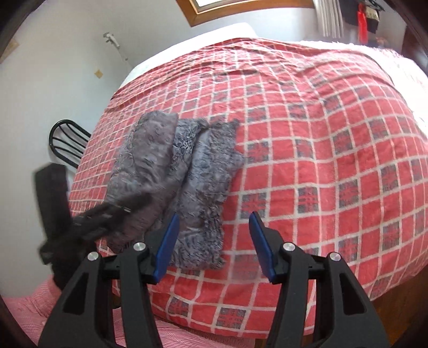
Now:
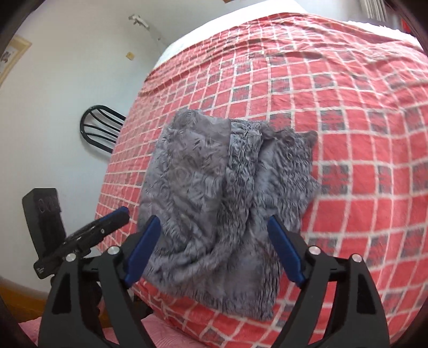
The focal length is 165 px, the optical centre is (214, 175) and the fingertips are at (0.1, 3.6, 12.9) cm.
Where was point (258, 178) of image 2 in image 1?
[196, 151]
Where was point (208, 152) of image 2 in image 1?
[162, 131]
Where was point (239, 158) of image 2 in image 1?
[182, 139]
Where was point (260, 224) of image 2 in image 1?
[198, 178]
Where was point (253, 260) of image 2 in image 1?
[197, 206]
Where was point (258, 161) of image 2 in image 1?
[195, 141]
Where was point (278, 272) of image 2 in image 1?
[217, 213]
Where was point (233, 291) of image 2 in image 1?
[185, 239]
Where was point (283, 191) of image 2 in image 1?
[213, 156]
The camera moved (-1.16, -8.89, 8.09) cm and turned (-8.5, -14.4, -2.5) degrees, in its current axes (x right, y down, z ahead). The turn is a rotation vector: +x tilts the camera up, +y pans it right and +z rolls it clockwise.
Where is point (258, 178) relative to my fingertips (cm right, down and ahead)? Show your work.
Match in image 1: (196, 151)
Lens distortion: small
Without the rotation = (196, 151) rotated by (8.5, 14.4, 2.5) degrees = (240, 125)
Disparity in y = 125 - 178 = -53 px
Pixels from centre = 125 - 175 = -50 px
Depth = (focal length * move down - pixels from centre * move ahead) / disparity = (165 * (-8.89) - (-50) * 8.09) / (-53) = (-1466.85 - (-404.5)) / (-53) = -1062.35 / (-53) = 20.0 cm
Right of the camera = (x - centre x) * depth / focal length = (258 - 214) * 20.0 / 165 = 5.3 cm
Down from the camera = (y - centre y) * depth / focal length = (178 - 175) * 20.0 / 165 = 0.4 cm
Offset = (right, down, depth) - fingertips = (5.3, 0.4, 20.0) - (0.1, 3.6, 12.9) = (5.2, -3.2, 7.1) cm
Would the fingertips close on that exact spot? no
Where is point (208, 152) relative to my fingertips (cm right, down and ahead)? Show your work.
Match in image 1: (162, 131)
Lens distortion: too large to triangulate
Depth ≈ 19.8 cm
Right of the camera = (x - centre x) * depth / focal length = (208 - 214) * 19.8 / 165 = -0.7 cm
Down from the camera = (y - centre y) * depth / focal length = (152 - 175) * 19.8 / 165 = -2.8 cm
Offset = (right, down, depth) - fingertips = (-0.7, -2.8, 19.8) - (0.1, 3.6, 12.9) = (-0.8, -6.4, 6.9) cm
Would the fingertips close on that exact spot? no
